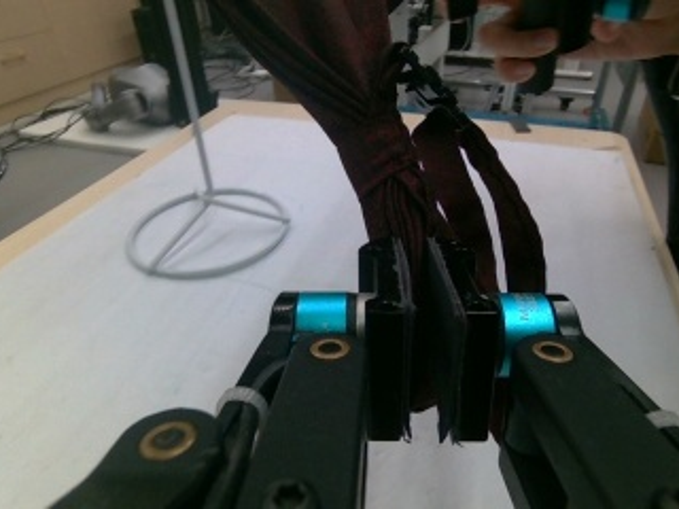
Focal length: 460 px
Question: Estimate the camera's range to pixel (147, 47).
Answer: I'd say 279.5 centimetres.

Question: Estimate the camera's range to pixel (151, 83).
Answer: I'd say 211.1 centimetres.

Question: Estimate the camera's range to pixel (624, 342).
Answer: I'd say 28.5 centimetres.

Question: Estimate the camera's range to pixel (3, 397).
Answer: I'd say 27.8 centimetres.

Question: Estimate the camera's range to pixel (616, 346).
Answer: I'd say 28.2 centimetres.

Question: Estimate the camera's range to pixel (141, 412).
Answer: I'd say 26.4 centimetres.

